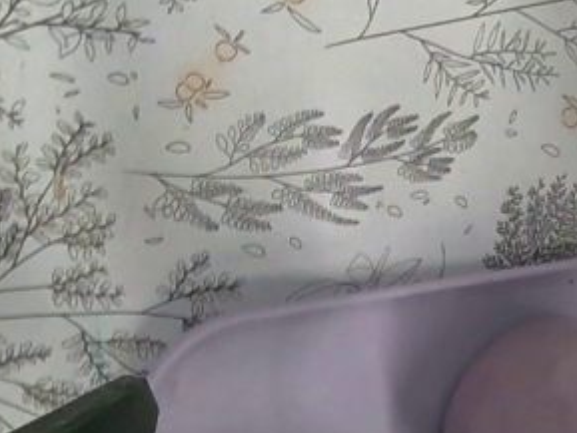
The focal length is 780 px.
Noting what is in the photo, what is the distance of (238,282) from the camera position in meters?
0.237

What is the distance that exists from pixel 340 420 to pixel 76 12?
0.463ft

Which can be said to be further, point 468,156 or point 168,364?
point 468,156

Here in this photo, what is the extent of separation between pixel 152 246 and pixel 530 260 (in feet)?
0.428

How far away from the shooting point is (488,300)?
10.26 inches

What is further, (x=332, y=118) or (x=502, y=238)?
(x=502, y=238)

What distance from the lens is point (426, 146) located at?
0.252 metres

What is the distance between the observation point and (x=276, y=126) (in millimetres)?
237

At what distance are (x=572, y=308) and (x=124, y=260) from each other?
0.157 m

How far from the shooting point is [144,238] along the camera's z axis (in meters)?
0.227

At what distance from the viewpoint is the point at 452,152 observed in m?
0.255

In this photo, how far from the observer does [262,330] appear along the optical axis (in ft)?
0.776

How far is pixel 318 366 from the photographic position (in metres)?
0.244

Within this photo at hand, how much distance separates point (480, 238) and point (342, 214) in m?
0.052

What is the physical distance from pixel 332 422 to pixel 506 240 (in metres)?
0.087

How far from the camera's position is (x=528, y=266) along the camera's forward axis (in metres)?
0.252

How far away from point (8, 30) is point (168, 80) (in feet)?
0.133

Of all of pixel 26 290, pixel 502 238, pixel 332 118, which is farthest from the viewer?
pixel 502 238

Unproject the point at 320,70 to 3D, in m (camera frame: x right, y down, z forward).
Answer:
(0.010, -0.043, 0.239)

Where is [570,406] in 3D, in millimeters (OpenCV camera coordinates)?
(78, 53, 205)

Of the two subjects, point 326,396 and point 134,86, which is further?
point 326,396

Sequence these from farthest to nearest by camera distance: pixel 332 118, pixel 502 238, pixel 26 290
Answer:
pixel 502 238 → pixel 332 118 → pixel 26 290

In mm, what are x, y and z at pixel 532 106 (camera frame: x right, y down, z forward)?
(84, -38, 263)
